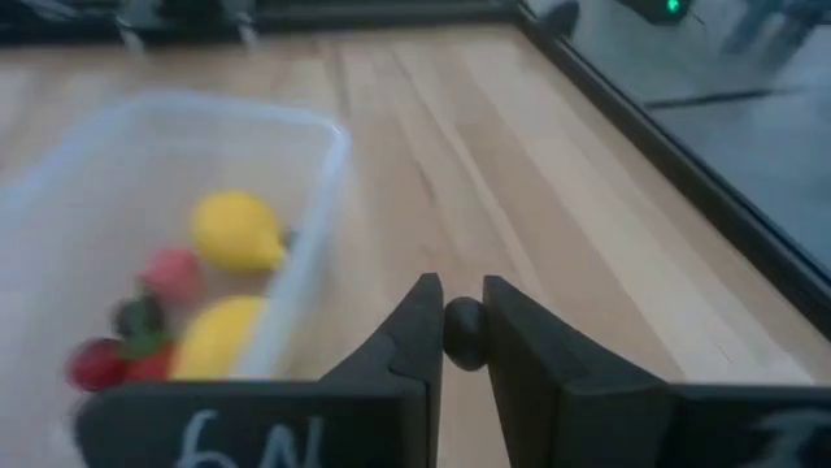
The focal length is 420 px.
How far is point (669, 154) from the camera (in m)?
0.33
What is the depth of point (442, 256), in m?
0.28
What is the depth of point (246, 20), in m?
0.42
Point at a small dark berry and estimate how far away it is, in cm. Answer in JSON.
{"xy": [464, 330], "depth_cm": 10.4}
